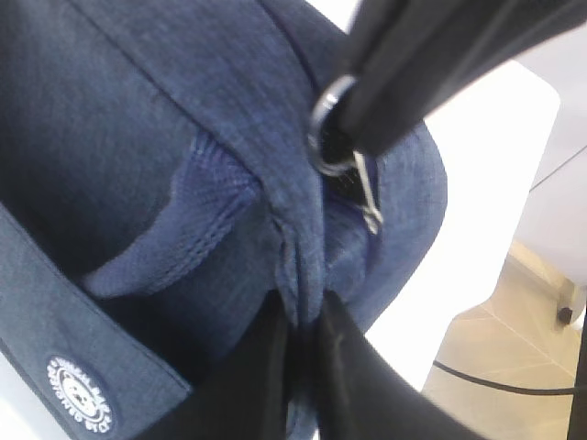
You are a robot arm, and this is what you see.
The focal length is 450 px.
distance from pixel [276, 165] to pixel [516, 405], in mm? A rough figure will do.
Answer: The distance is about 1422 millimeters.
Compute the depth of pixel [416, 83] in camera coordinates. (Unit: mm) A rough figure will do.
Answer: 80 millimeters, roughly.
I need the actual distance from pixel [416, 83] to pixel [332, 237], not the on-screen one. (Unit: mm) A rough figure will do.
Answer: About 45 millimeters, straight-line.
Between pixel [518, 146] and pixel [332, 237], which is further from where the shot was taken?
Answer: Pixel [518, 146] is further.
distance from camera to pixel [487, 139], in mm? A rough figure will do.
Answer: Roughly 518 millimeters from the viewpoint.
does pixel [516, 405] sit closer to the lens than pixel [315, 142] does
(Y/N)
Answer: N.
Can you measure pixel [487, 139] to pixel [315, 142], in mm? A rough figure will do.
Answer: I get 475 millimeters.
